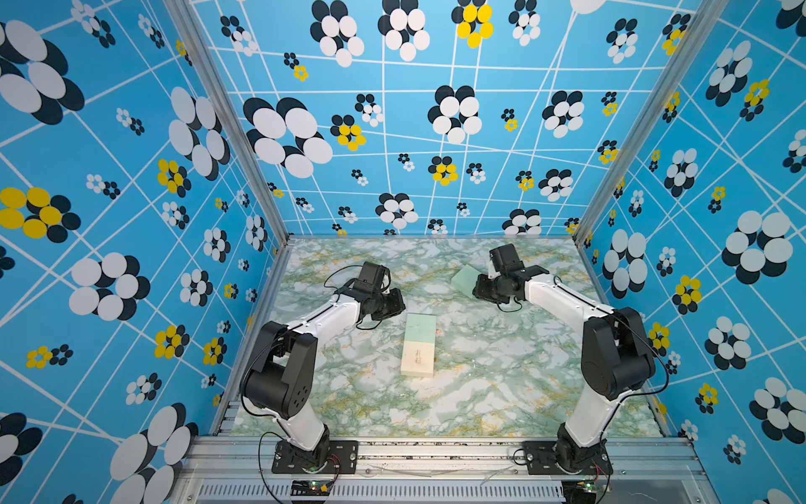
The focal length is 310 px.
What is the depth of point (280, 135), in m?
0.943
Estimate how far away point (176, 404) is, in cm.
73.9
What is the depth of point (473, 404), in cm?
83.5
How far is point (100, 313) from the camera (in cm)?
54.5
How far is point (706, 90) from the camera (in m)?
0.725
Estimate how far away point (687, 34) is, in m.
0.736
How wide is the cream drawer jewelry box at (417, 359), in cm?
10.0
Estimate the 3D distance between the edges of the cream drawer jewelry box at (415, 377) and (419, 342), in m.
0.095
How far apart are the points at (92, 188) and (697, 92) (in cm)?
129.9
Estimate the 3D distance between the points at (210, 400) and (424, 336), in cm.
61.8
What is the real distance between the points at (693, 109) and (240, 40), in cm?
112.3
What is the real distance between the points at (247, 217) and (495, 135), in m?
0.845
